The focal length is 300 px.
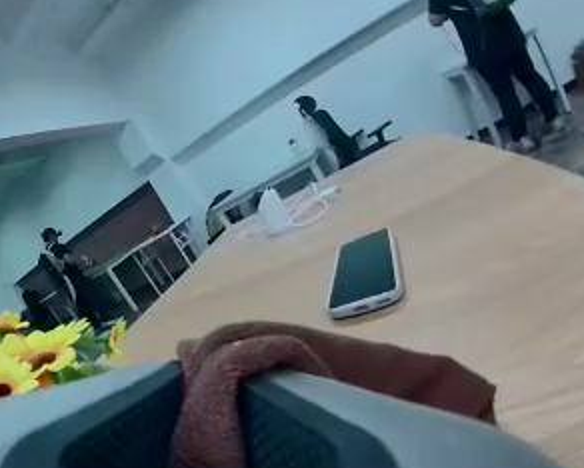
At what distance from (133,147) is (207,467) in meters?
3.667

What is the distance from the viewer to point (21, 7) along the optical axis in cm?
149.2

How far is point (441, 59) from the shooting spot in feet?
8.388

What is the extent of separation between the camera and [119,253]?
4001 millimetres

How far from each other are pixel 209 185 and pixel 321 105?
5.115ft

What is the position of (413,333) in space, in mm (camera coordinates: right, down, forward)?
(105, 84, 259)

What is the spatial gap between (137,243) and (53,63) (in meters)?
2.589

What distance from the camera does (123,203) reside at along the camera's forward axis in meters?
3.632

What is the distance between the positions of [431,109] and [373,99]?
56.3 centimetres

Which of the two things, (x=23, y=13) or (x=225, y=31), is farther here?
(x=225, y=31)

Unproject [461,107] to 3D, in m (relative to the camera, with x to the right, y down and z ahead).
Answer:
(1.657, -1.155, 2.710)

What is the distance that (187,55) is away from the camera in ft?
9.044

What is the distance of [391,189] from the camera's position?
63.6 centimetres

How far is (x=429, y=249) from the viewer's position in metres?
0.365

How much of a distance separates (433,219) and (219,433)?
1.339ft

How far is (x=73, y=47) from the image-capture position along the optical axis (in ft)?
7.894

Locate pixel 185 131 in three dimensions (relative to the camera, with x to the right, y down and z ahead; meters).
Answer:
(-1.174, -1.174, 3.134)

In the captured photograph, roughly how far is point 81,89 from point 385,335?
3.507 metres

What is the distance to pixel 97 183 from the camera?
3571 mm

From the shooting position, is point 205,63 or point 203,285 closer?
point 203,285

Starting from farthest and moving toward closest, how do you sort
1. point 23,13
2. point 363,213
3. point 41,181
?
point 41,181, point 23,13, point 363,213

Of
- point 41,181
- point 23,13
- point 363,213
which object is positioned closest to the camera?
point 363,213
